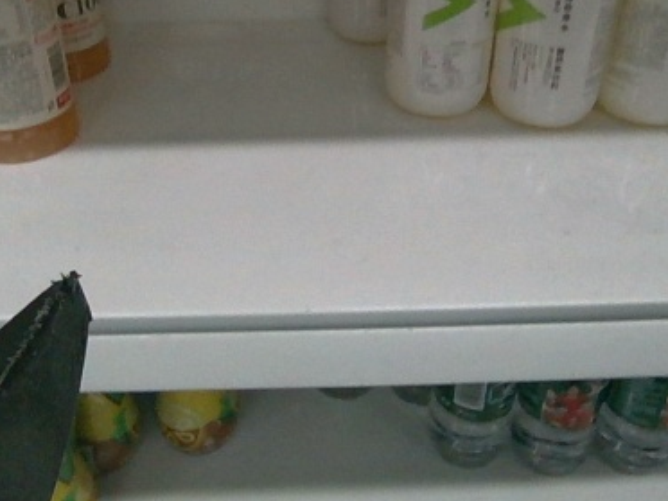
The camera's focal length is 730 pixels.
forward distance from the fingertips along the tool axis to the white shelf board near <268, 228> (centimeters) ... 23.6
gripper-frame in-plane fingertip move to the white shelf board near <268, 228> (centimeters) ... 3.2 left / 16.4 down
